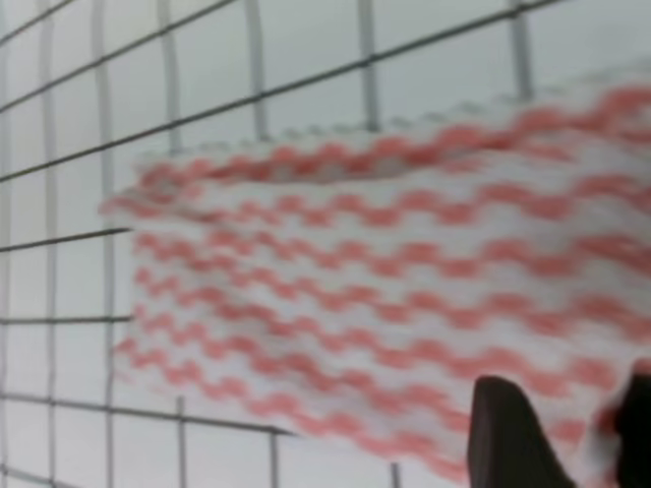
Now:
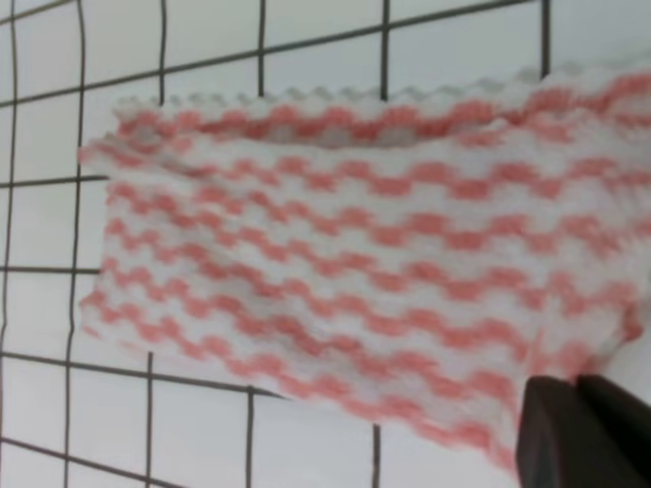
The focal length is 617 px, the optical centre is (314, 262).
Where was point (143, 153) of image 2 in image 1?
[161, 202]
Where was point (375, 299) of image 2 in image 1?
[381, 332]
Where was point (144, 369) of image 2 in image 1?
[176, 412]
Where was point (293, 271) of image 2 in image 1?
[302, 308]
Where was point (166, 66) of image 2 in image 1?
[176, 119]
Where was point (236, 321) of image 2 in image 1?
[251, 361]
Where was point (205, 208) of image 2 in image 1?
[218, 252]
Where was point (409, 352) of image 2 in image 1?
[418, 384]
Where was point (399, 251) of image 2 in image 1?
[399, 282]
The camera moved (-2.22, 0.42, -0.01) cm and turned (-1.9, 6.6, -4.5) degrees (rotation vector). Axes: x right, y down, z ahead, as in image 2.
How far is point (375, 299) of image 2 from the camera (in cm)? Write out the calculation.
Match in image 1: (381, 332)
Lens distortion: small
Without the rotation = (381, 332) rotated by (1.9, -6.6, 4.5) degrees = (305, 313)
Disparity in x = 305 − 375 = -70 px
Pixels from centre = 305 − 314 = -9 px
Depth = (focal length × move right − pixels from centre × move ahead) / disparity = (617 × (-2.22) − (-9) × (-0.01)) / (-70) = (-1369.74 − 0.09) / (-70) = -1369.83 / (-70) = 19.6 cm
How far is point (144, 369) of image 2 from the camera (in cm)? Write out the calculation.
Match in image 1: (176, 412)
Lens distortion: small
Without the rotation = (176, 412) rotated by (1.9, -6.6, 4.5) degrees = (89, 381)
Disparity in x = 89 − 144 = -55 px
Pixels from centre = 89 − 314 = -225 px
Depth = (focal length × move right − pixels from centre × move ahead) / disparity = (617 × (-2.22) − (-225) × (-0.01)) / (-55) = (-1369.74 − 2.25) / (-55) = -1371.99 / (-55) = 24.9 cm
